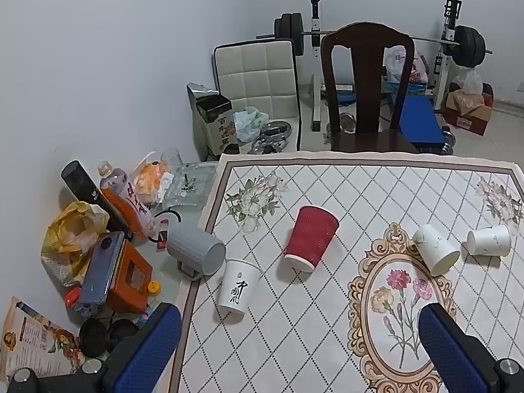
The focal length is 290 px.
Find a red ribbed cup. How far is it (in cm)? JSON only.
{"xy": [313, 239], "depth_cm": 54.3}
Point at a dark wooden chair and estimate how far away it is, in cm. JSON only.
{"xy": [367, 89], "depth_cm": 120.4}
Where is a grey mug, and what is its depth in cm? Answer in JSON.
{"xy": [196, 249], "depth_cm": 53.4}
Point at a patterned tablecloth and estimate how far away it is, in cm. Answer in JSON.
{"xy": [296, 372], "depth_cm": 45.1}
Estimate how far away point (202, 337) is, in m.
0.50
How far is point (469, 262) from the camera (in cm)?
54.5
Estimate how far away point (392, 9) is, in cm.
169.5
